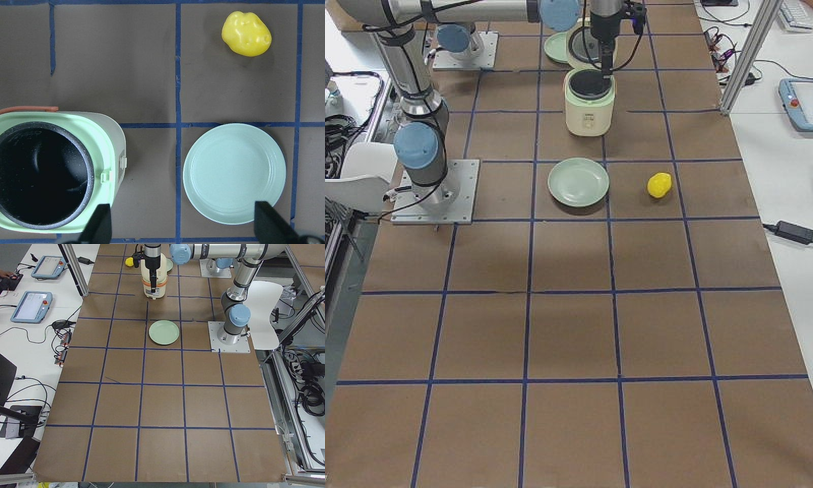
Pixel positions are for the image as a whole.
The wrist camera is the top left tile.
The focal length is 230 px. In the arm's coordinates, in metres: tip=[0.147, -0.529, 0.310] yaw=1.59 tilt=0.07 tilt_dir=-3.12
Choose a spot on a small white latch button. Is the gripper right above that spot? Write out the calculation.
Small white latch button: at (122, 162)
Where the gripper would land: (170, 147)
Error right in the image ≈ -0.079 m
Error up in the image ≈ -0.009 m
Image right, in the arm's axes = (cos(yaw), sin(yaw)) = (cos(1.59), sin(1.59)) = (-0.019, 1.000)
Image up, in the arm's axes = (-sin(yaw), cos(yaw)) = (-1.000, -0.019)
Move = error right × image right + error up × image up = -0.079 × (-0.019, 1.000) + (-0.009) × (-1.000, -0.019) = (0.011, -0.079) m
Goal = tip + move = (0.147, -0.529) + (0.011, -0.079) = (0.158, -0.608) m
Distance to move = √(0.011² + (-0.079)²) = 0.080 m
Lined up (within 0.02 m)? 0.080 ≥ 0.02, so no
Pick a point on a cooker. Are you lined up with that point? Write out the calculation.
Cooker: at (109, 137)
Where the gripper would land: (170, 147)
Error right in the image ≈ -0.085 m
Error up in the image ≈ 0.037 m
Image right, in the arm's axes = (cos(yaw), sin(yaw)) = (cos(1.59), sin(1.59)) = (-0.019, 1.000)
Image up, in the arm's axes = (-sin(yaw), cos(yaw)) = (-1.000, -0.019)
Move = error right × image right + error up × image up = -0.085 × (-0.019, 1.000) + 0.037 × (-1.000, -0.019) = (-0.035, -0.086) m
Goal = tip + move = (0.147, -0.529) + (-0.035, -0.086) = (0.112, -0.615) m
Distance to move = √((-0.035)² + (-0.086)²) = 0.093 m
Lined up (within 0.02 m)? 0.093 ≥ 0.02, so no
